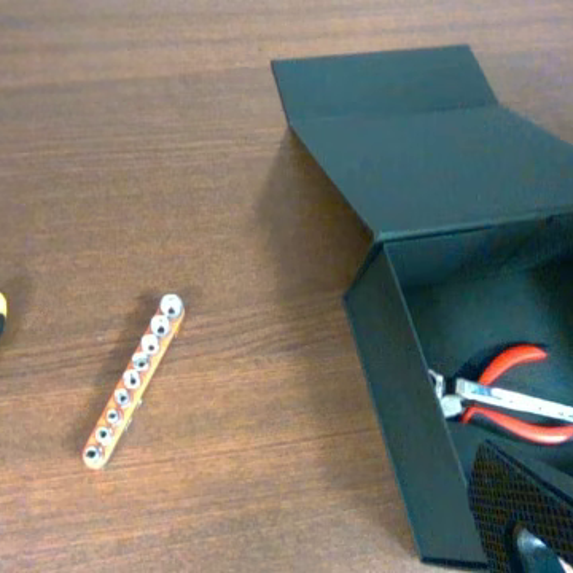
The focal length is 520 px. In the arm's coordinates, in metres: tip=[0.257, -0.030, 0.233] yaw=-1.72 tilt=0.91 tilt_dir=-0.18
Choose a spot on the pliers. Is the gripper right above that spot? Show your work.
Pliers: pixel (460, 392)
Spot straight below the gripper: (208, 518)
Error right in the image ≈ 0.165 m
Error up in the image ≈ 0.078 m
Image right, in the arm's axes = (cos(yaw), sin(yaw)) = (cos(-1.72), sin(-1.72)) = (-0.149, -0.989)
Image up, in the arm's axes = (-sin(yaw), cos(yaw)) = (0.989, -0.149)
Move = error right × image right + error up × image up = 0.165 × (-0.149, -0.989) + 0.078 × (0.989, -0.149) = (0.053, -0.175) m
Goal = tip + move = (0.257, -0.030) + (0.053, -0.175) = (0.310, -0.205) m
Distance to move = √(0.053² + (-0.175)²) = 0.183 m
Lined up (within 0.02 m)? 0.183 ≥ 0.02, so no
